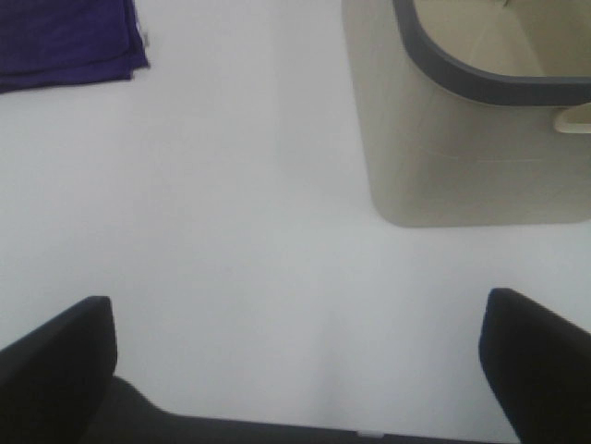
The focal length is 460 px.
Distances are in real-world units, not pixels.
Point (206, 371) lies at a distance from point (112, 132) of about 245 mm.
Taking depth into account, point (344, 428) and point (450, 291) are 143 mm apart.
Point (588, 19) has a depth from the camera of 438 mm.
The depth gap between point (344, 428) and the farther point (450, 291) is 54 mm.
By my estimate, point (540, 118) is 262 mm from the camera.
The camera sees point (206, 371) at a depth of 357 mm.
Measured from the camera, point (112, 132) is 451 mm away.
